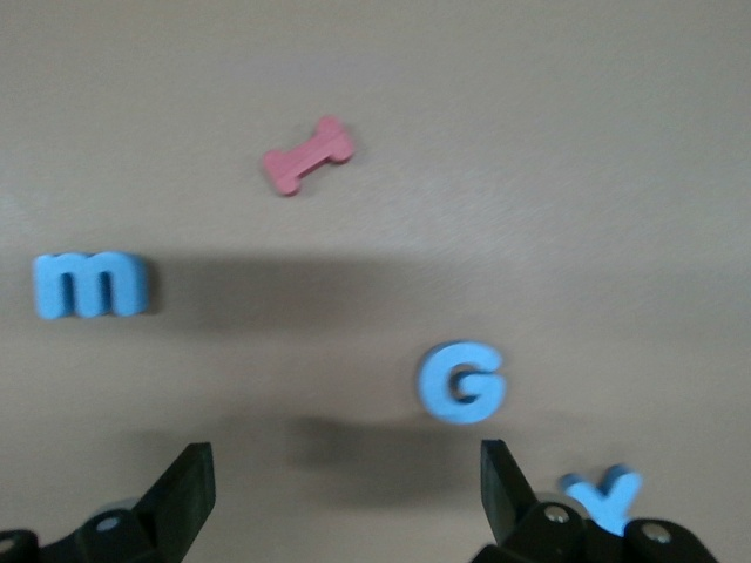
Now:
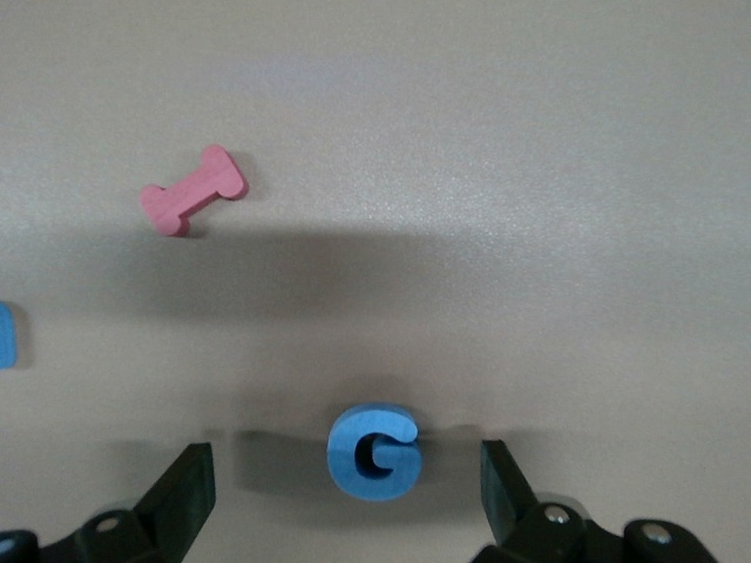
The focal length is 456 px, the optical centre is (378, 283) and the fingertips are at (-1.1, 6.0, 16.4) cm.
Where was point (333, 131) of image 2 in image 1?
[424, 110]
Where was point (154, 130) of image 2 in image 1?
[271, 106]
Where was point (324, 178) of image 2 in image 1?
[415, 150]
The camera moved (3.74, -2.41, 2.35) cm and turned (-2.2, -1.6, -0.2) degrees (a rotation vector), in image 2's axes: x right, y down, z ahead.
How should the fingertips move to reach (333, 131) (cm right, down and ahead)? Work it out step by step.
Match in image 1: (424, 110)
Lens distortion: small
With the camera's turn undone = (424, 110) rotated by (2.2, 1.6, 0.2) degrees = (438, 89)
Shift in x = 438 − 333 = 105 px
Pixels from centre = 438 − 378 = 60 px
Depth = (focal length × move right − pixels from centre × move ahead) / shift = (456 × 3.74 − 60 × 2.35) / 105 = (1705.44 − 141) / 105 = 1564.44 / 105 = 14.9 cm
Right of the camera = (x − centre x) × depth / focal length = (333 − 378) × 14.9 / 456 = -1.5 cm
Down from the camera = (y − centre y) × depth / focal length = (131 − 283) × 14.9 / 456 = -5.0 cm
Offset = (right, down, depth) − fingertips = (-1.5, -5.0, 14.9) − (-1.1, 6.0, 16.4) = (-0.4, -11.0, -1.5) cm
If I closed now, would that point be between the fingertips? no
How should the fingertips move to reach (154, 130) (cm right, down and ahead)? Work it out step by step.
Match in image 1: (271, 106)
Lens distortion: small
With the camera's turn undone = (271, 106) rotated by (2.2, 1.6, 0.2) degrees = (283, 86)
Shift in x = 283 − 154 = 129 px
Pixels from centre = 283 − 378 = -95 px
Depth = (focal length × move right − pixels from centre × move ahead) / shift = (456 × 3.74 − (-95) × 2.35) / 129 = (1705.44 − (-223.25)) / 129 = 1928.69 / 129 = 15.0 cm
Right of the camera = (x − centre x) × depth / focal length = (154 − 378) × 15.0 / 456 = -7.4 cm
Down from the camera = (y − centre y) × depth / focal length = (130 − 283) × 15.0 / 456 = -5.0 cm
Offset = (right, down, depth) − fingertips = (-7.4, -5.0, 15.0) − (-1.1, 6.0, 16.4) = (-6.3, -11.0, -1.4) cm
If I closed now, would that point be between the fingertips? no
